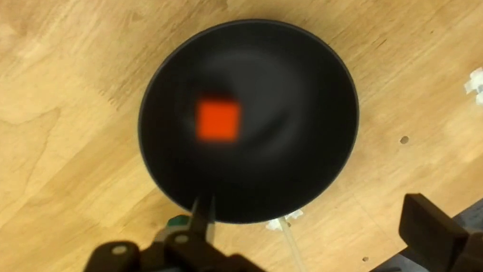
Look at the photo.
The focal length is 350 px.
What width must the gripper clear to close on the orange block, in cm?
~3.8cm.
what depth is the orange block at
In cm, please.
~30.2cm.
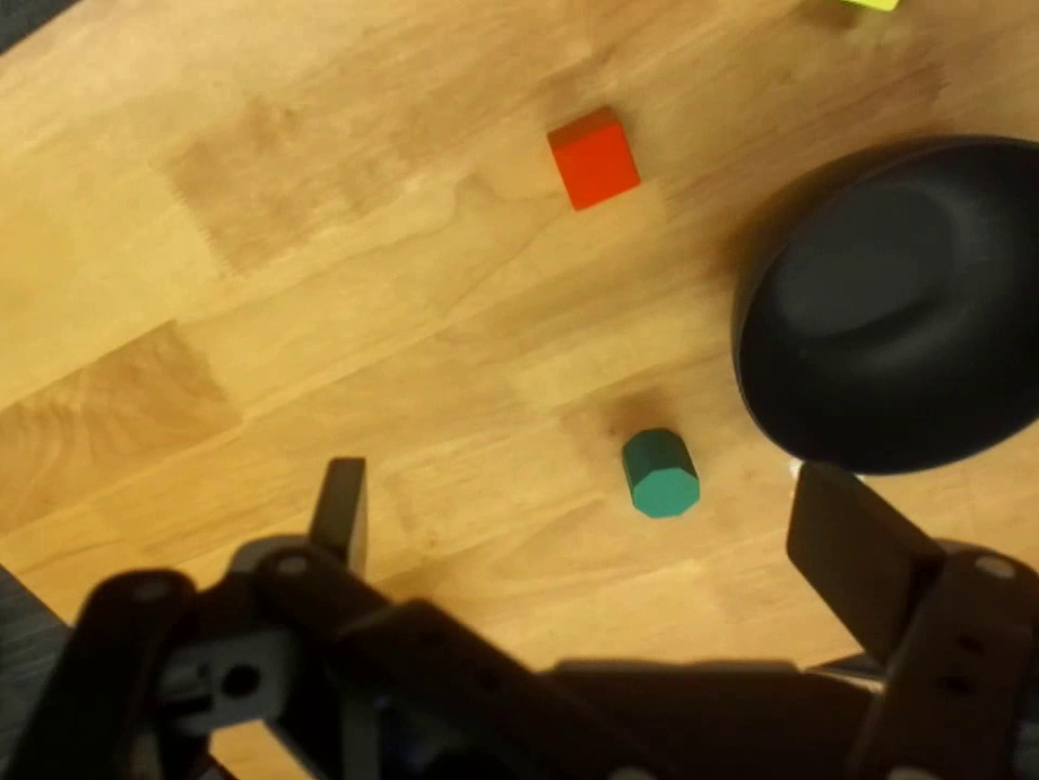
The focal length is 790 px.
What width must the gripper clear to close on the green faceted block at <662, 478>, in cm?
~3.6cm.
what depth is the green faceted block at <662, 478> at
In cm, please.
~44.9cm.
